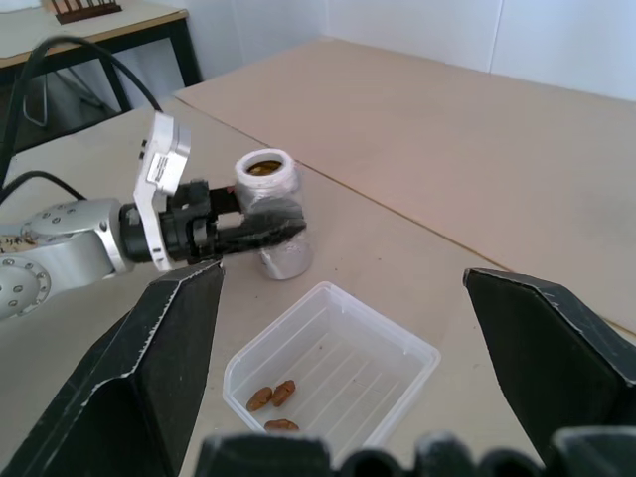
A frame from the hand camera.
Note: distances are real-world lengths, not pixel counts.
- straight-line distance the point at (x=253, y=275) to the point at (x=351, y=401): 0.147 m.
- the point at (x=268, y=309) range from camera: 0.331 m.
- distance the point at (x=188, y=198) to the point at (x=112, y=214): 0.054 m.
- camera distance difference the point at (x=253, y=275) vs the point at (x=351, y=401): 0.097 m.
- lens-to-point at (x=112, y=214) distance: 0.277 m.
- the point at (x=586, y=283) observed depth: 0.307 m.
